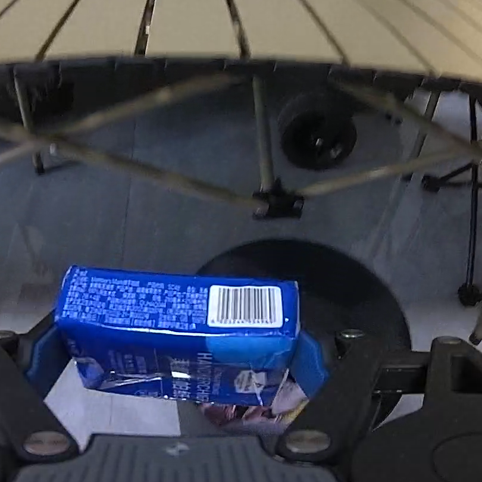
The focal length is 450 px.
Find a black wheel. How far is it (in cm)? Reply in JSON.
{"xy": [315, 124], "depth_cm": 88.0}
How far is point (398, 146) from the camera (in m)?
1.02
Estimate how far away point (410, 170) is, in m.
0.39
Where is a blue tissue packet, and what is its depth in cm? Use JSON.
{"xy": [209, 340], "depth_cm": 11.9}
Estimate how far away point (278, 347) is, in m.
0.12
